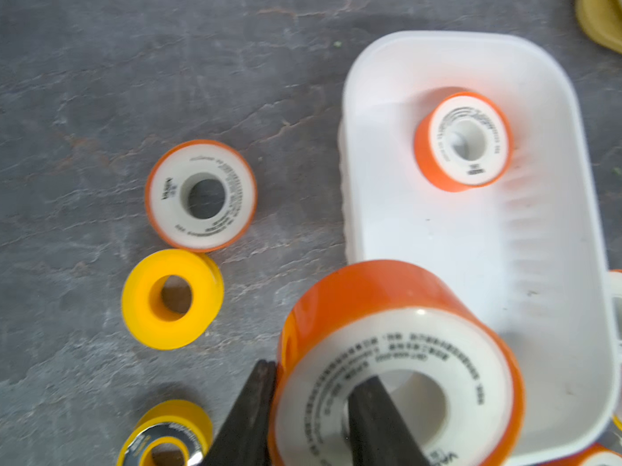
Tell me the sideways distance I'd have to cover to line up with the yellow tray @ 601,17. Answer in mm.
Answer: right by 278 mm
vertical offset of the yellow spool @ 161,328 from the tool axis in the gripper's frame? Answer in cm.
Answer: down by 6.0 cm
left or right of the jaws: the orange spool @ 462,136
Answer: right
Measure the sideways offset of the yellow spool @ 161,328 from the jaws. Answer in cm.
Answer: left by 9.3 cm
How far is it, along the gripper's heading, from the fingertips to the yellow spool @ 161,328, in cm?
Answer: around 7.0 cm
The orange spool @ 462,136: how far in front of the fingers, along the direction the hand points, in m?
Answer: around 0.167 m
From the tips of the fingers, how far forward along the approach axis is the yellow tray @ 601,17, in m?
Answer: around 0.266 m
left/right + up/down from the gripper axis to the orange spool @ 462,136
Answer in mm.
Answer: right by 119 mm and up by 27 mm
